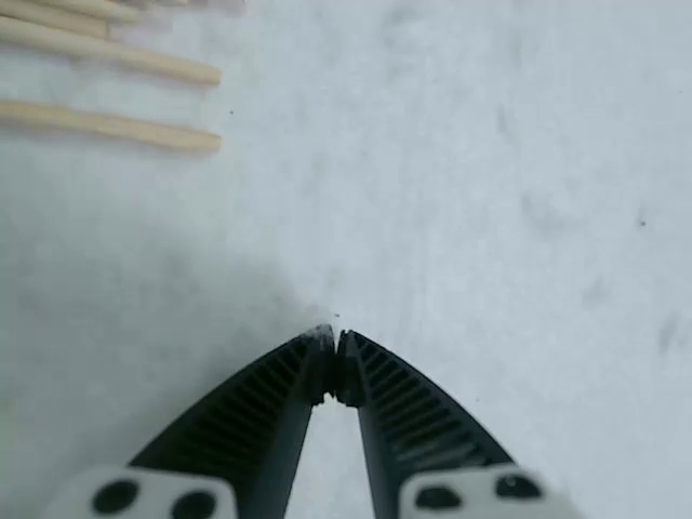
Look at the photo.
### Order the spot at column 662, row 154 and the spot at column 42, row 444 by distance to the camera: which is closest?
The spot at column 42, row 444 is nearer.

### From this vantage point, how far off is the spot at column 313, row 466?
Roughly 15.1 cm.

### Measured from the camera, is the spot at column 316, row 110 farther than the spot at column 613, row 332? (Y/N)
N

